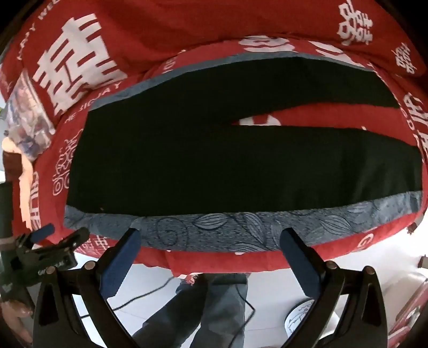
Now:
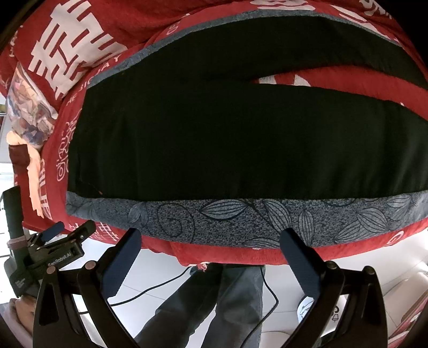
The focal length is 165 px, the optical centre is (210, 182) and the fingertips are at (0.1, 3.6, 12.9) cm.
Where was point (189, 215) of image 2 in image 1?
[184, 227]
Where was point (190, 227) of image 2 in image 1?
[184, 236]
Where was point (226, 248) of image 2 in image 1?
[214, 254]
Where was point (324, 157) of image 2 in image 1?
[289, 178]
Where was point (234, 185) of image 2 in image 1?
[220, 202]
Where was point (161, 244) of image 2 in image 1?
[157, 254]
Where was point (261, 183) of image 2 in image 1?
[240, 200]
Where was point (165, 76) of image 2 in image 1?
[164, 111]
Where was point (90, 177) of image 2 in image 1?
[92, 194]
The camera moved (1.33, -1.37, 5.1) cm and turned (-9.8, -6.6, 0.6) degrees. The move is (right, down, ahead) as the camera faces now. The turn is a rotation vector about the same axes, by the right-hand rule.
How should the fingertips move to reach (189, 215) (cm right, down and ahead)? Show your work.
Match in image 1: (184, 227)
Lens distortion: small
Corrected for the turn = (184, 227) rotated by (9.8, 6.6, -0.6) degrees = (204, 198)
Disparity in y = 198 - 215 = -17 px
Pixels from centre = 198 - 182 = 16 px
Depth = (focal length * move down - pixels from centre * move ahead) / disparity = (165 * (-1.37) - 16 * 5.1) / (-17) = (-226.05 - 81.6) / (-17) = -307.65 / (-17) = 18.1 cm
Right of the camera = (x - centre x) * depth / focal length = (189 - 210) * 18.1 / 165 = -2.3 cm
Down from the camera = (y - centre y) * depth / focal length = (215 - 182) * 18.1 / 165 = 3.6 cm
Offset = (right, down, depth) - fingertips = (-2.3, 3.6, 18.1) - (0.1, 3.6, 12.9) = (-2.4, 0.0, 5.2) cm
Between the fingers? no
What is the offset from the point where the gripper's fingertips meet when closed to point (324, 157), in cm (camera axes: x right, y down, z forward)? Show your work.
Match in image 1: (289, 178)
Lens distortion: too large to triangulate
Estimated depth: about 12.9 cm
Right of the camera: about 10.9 cm
Down from the camera: about -2.4 cm
Offset = (right, down, depth) - fingertips = (10.9, -2.4, 12.9) - (0.1, 3.6, 12.9) = (10.8, -6.0, 0.0) cm
Between the fingers? no
